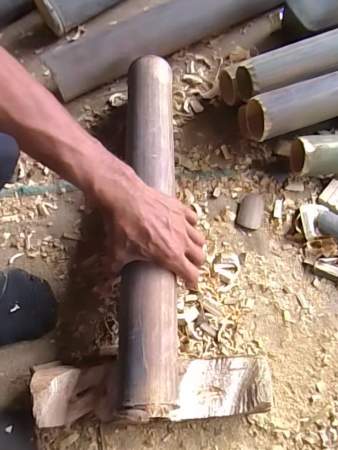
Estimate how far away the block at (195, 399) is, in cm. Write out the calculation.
Edge pixels: (31, 398), (271, 385)
Actual size ≈ 32.6 cm
Size in pixels = √((271 − 31)² + (398 − 385)²) = 240 px
Focal length ≈ 330 px
Distance from the camera = focal length × actual size ÷ size in pixels = 330 × 32.6 ÷ 240 = 44.8 cm
